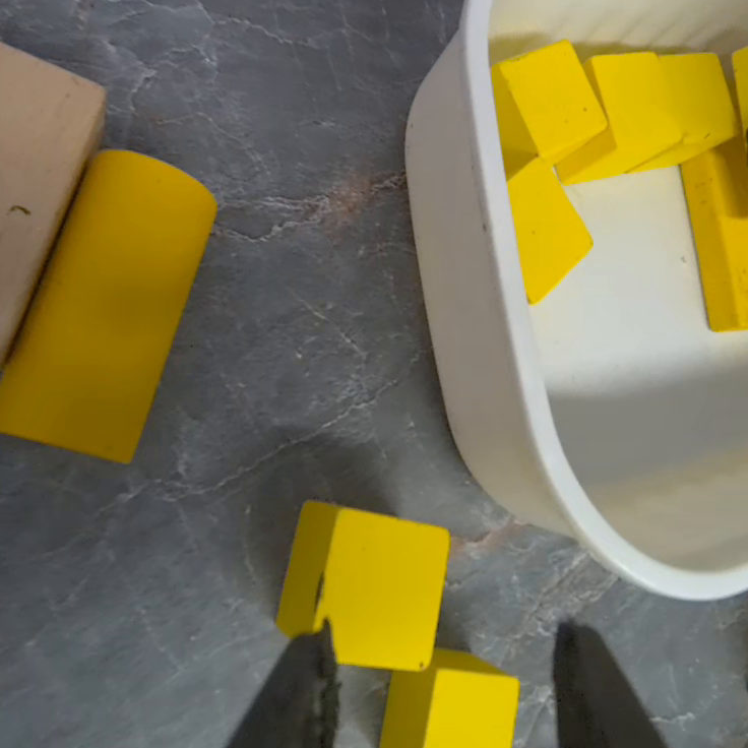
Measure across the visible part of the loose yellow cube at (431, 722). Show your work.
True size ≈ 3.2 cm
Endpoints: (385, 716), (513, 735)
Size in the image = √((513 − 385)² + (735 − 716)²) = 129 px
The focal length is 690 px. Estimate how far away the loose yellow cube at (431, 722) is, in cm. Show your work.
Distance from the camera = focal length × true size / size in the image = 690 × 3.2 / 129 = 17.1 cm
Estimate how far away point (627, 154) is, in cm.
22.3
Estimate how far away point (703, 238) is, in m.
0.257
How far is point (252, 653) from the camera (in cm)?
16.8
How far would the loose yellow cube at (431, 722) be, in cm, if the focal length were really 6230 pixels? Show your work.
Distance from the camera = focal length × true size / size in the image = 6230 × 3.2 / 129 = 154.5 cm
